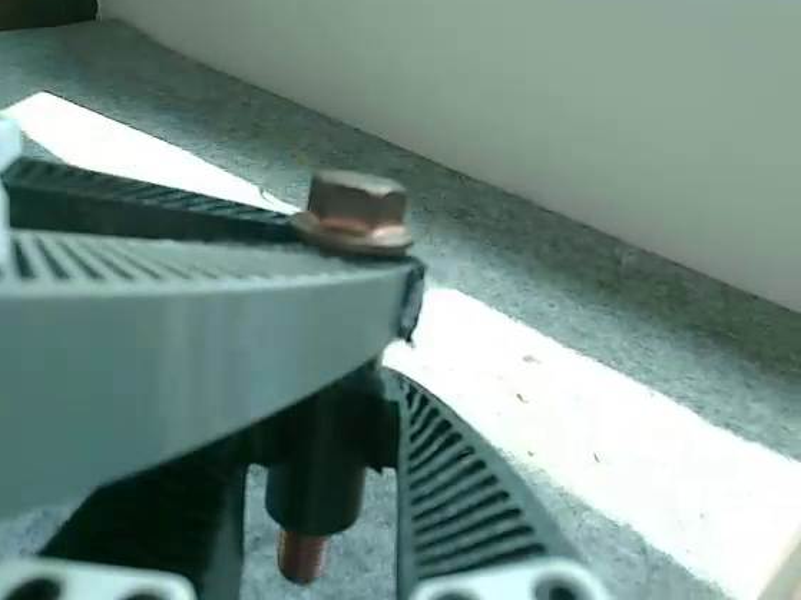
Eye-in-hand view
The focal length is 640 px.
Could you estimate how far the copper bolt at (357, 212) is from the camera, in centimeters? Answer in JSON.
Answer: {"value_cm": 10.4}
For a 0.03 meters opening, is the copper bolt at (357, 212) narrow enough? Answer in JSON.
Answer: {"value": true}
